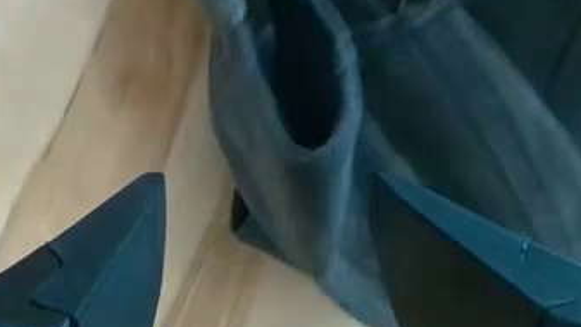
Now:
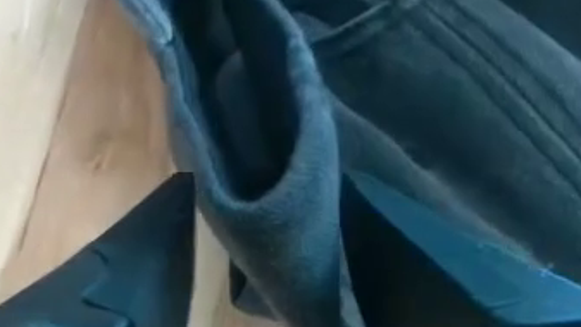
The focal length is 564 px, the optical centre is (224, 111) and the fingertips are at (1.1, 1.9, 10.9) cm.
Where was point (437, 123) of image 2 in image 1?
[415, 123]
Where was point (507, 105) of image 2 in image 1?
[474, 120]
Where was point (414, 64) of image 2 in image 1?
[409, 72]
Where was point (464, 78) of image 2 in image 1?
[446, 91]
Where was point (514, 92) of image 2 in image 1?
[481, 111]
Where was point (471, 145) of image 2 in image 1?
[437, 146]
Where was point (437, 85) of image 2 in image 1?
[423, 92]
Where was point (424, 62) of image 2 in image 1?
[418, 72]
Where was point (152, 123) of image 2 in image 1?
[173, 71]
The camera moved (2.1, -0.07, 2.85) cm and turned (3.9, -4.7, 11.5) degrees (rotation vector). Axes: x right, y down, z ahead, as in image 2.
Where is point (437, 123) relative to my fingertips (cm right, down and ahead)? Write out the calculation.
Match in image 1: (415, 123)
Lens distortion: small
Without the rotation = (415, 123) rotated by (-3.9, 4.7, -11.5) degrees = (471, 118)
Shift in x = 471 - 437 = 34 px
Pixels from centre = 471 - 224 = 247 px
Depth = (focal length * move right - pixels from centre * move ahead) / shift = (564 * 2.1 - 247 * 2.85) / 34 = (1184.4 - 703.95) / 34 = 480.45 / 34 = 14.1 cm
Right of the camera = (x - centre x) * depth / focal length = (437 - 224) * 14.1 / 564 = 5.3 cm
Down from the camera = (y - centre y) * depth / focal length = (123 - 111) * 14.1 / 564 = 0.3 cm
From the fingertips = (right, down, depth) - fingertips = (5.3, 0.3, 14.1) - (1.1, 1.9, 10.9) = (4.2, -1.6, 3.2) cm
Would the fingertips close on that exact spot? no
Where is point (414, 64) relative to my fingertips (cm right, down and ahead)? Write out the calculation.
Match in image 1: (409, 72)
Lens distortion: small
Without the rotation = (409, 72) rotated by (-3.9, 4.7, -11.5) degrees = (452, 68)
Shift in x = 452 - 414 = 38 px
Pixels from centre = 452 - 224 = 228 px
Depth = (focal length * move right - pixels from centre * move ahead) / shift = (564 * 2.1 - 228 * 2.85) / 38 = (1184.4 - 649.8) / 38 = 534.6 / 38 = 14.1 cm
Right of the camera = (x - centre x) * depth / focal length = (414 - 224) * 14.1 / 564 = 4.8 cm
Down from the camera = (y - centre y) * depth / focal length = (64 - 111) * 14.1 / 564 = -1.2 cm
From the fingertips = (right, down, depth) - fingertips = (4.8, -1.2, 14.1) - (1.1, 1.9, 10.9) = (3.7, -3.1, 3.2) cm
Would the fingertips close on that exact spot? no
